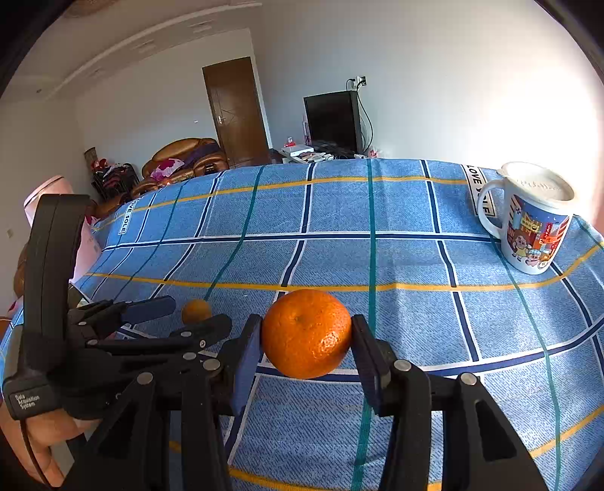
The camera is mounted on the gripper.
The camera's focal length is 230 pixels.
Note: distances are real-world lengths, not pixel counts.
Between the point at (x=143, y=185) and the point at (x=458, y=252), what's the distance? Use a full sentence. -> The straight-line distance between the point at (x=143, y=185) and the point at (x=458, y=252) is 3.638 m.
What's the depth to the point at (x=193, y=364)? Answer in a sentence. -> The distance between the camera and the point at (x=193, y=364) comes out to 0.072 m.
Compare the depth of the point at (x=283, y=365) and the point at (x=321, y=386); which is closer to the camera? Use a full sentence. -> Of the point at (x=283, y=365) and the point at (x=321, y=386), the shallower in depth is the point at (x=283, y=365).
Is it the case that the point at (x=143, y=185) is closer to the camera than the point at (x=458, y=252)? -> No.
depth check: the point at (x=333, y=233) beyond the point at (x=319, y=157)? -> No.
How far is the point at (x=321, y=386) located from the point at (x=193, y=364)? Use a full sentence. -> The direct distance between the point at (x=321, y=386) and the point at (x=193, y=364) works out to 0.089 m.
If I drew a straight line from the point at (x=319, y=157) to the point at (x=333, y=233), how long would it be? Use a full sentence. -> Taking depth into account, the point at (x=319, y=157) and the point at (x=333, y=233) are 1.619 m apart.
